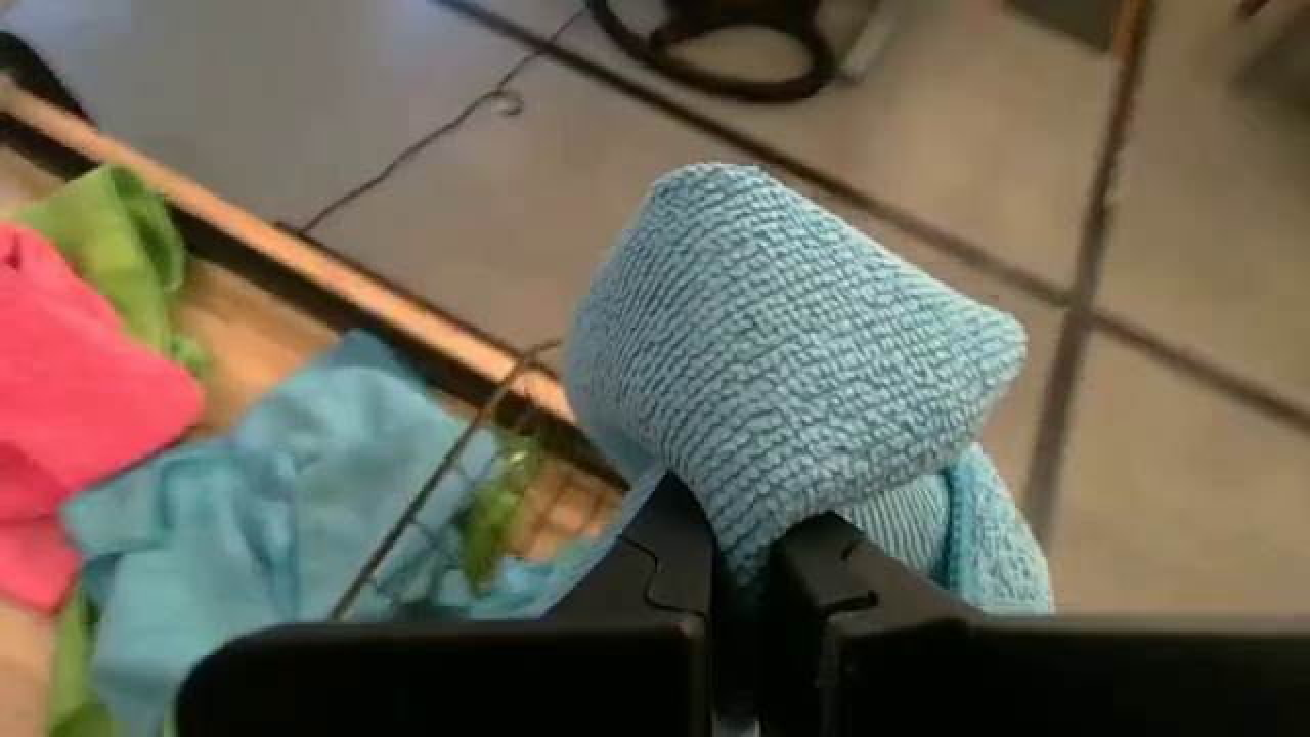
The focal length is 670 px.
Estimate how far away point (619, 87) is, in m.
1.901
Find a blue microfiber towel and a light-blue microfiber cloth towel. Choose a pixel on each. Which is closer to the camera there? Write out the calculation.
Blue microfiber towel: at (789, 371), depth ≈ 8.9 cm
Light-blue microfiber cloth towel: at (230, 533), depth ≈ 34.3 cm
Comparison: 8.9 < 34.3
Closer: blue microfiber towel
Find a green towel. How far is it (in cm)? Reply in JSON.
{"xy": [103, 218], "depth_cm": 41.2}
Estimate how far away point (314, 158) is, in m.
1.595
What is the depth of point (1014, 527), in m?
0.112
